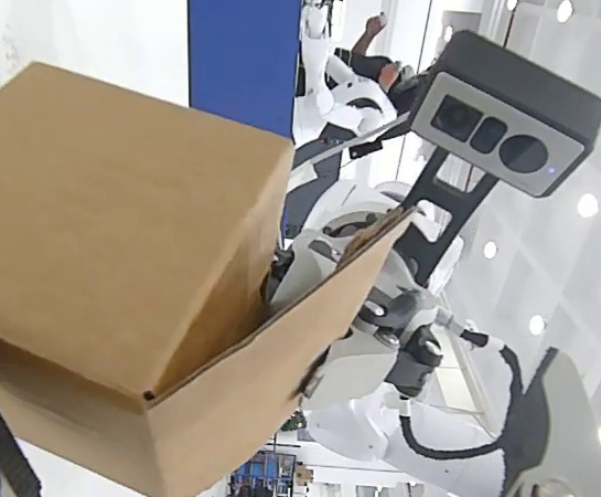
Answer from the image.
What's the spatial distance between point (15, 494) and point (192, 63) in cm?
113.2
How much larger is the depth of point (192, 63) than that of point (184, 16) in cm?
54.6
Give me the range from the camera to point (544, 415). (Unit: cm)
9.8
